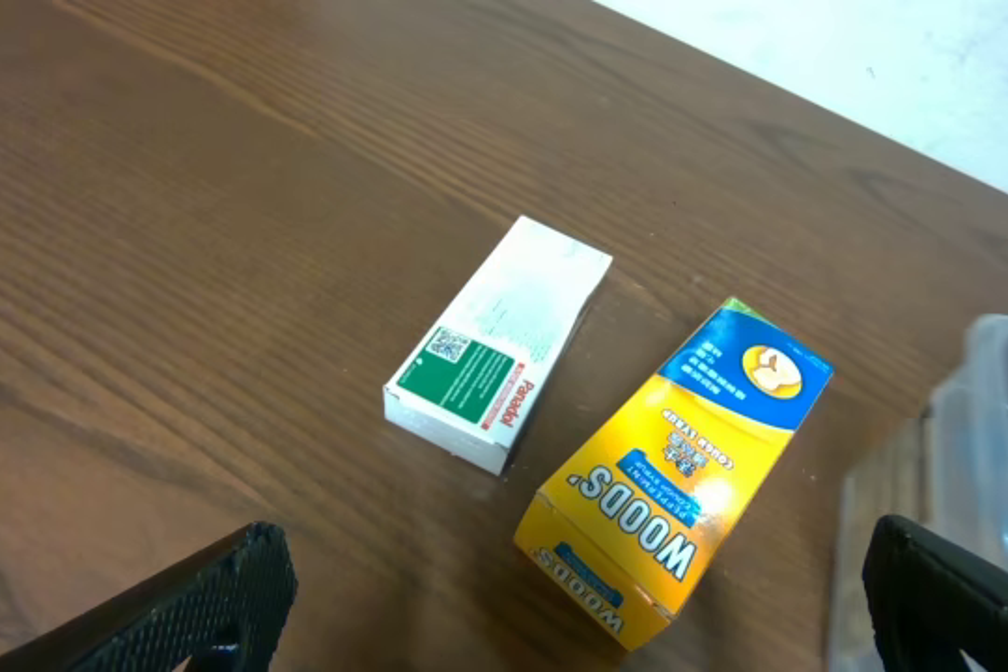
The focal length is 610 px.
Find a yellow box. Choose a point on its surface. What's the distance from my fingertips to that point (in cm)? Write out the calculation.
Where the fingertips would meet: pixel (559, 551), depth ≈ 9.5 cm
Yellow box: pixel (637, 510), depth ≈ 19.8 cm
Forward = object depth − fingertip depth = 19.8 − 9.5 = 10.3 cm
Right of the fingertips ≈ 2.4 cm
Down from the fingertips ≈ 2.3 cm
Distance = √(forward² + right² + down²) = √(10.3² + 2.4² + 2.3²) = 10.8 cm
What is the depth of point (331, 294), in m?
0.272
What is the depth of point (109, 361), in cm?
22.6
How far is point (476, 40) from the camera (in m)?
0.456
